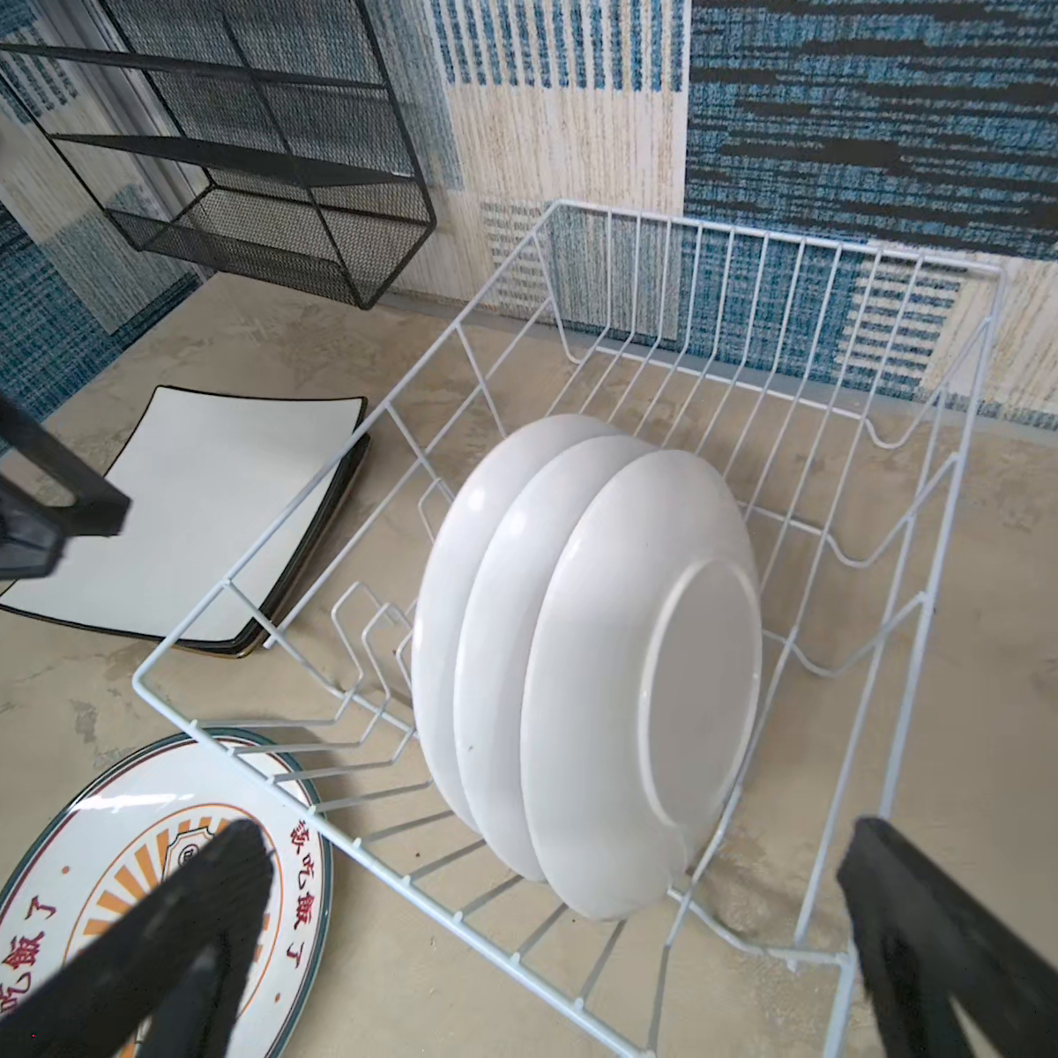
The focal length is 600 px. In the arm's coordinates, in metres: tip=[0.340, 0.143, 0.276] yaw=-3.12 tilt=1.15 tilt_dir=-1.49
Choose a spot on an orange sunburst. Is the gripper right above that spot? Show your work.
Orange sunburst: pixel (123, 879)
Going straight down, the gripper lands at: (621, 981)
Offset right in the picture ≈ -0.288 m
Offset up in the picture ≈ 0.049 m
Picture right, in the arm's axes = (cos(yaw), sin(yaw)) = (cos(-3.12), sin(-3.12)) = (-1.000, -0.022)
Picture up, in the arm's axes = (-sin(yaw), cos(yaw)) = (0.022, -1.000)
Move = offset right × picture right + offset up × picture up = -0.288 × (-1.000, -0.022) + 0.049 × (0.022, -1.000) = (0.289, -0.043) m
New position = tip + move = (0.340, 0.143) + (0.289, -0.043) = (0.629, 0.100) m
Length of the move = √(0.289² + (-0.043)²) = 0.292 m
Lined up (within 0.02 m)? 0.292 ≥ 0.02, so no
